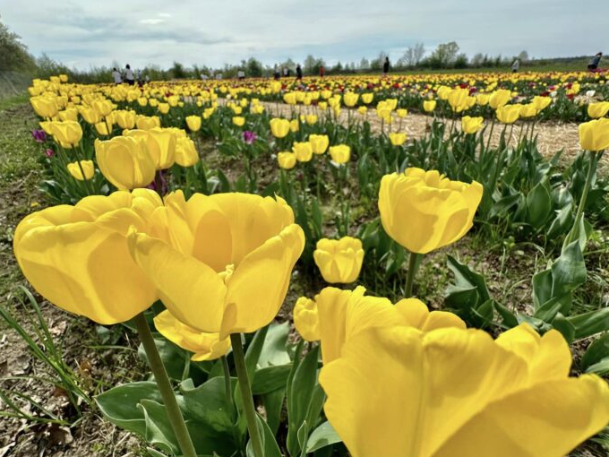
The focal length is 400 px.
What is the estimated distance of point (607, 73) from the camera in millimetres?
16286

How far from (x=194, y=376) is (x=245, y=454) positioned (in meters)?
0.46

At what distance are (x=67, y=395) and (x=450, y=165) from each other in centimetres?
339

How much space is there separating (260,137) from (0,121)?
900 centimetres

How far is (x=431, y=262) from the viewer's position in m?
2.84

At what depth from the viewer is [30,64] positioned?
111 ft

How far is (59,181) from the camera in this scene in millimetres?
3936

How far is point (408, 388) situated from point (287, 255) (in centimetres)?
28

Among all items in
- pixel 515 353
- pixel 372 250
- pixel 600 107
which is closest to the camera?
pixel 515 353

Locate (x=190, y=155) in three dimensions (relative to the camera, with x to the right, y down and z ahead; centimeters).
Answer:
(-80, -51, 280)

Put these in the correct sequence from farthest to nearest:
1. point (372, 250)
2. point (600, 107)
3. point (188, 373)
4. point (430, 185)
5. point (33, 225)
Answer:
point (600, 107) > point (372, 250) > point (188, 373) > point (430, 185) > point (33, 225)

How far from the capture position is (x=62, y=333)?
2.38 m

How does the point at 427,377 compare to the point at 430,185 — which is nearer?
the point at 427,377

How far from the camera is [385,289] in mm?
2577

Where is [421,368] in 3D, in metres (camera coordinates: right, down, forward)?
(0.11, 0.13, 0.37)

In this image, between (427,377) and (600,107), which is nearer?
(427,377)

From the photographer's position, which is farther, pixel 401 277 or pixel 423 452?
pixel 401 277

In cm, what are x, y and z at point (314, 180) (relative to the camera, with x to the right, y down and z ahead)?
(12, -56, 465)

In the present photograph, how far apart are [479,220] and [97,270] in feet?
9.66

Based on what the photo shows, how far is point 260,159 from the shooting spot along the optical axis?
5747 millimetres

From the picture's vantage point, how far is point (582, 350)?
203 cm

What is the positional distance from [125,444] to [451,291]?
1.73 meters

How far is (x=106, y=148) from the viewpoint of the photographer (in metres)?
1.55
